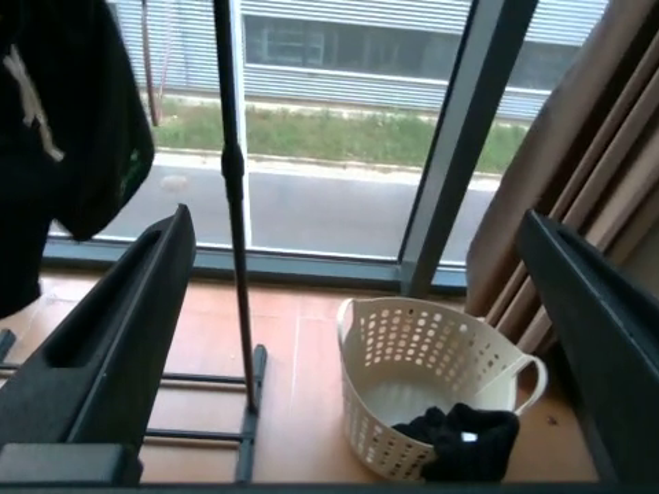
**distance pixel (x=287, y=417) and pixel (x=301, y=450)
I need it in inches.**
Roughly 3.7 inches.

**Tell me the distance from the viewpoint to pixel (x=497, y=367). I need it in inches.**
Approximately 44.2 inches.

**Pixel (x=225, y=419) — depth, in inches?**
Roughly 47.2 inches.

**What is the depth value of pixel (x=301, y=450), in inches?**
I'd estimate 46.9 inches.

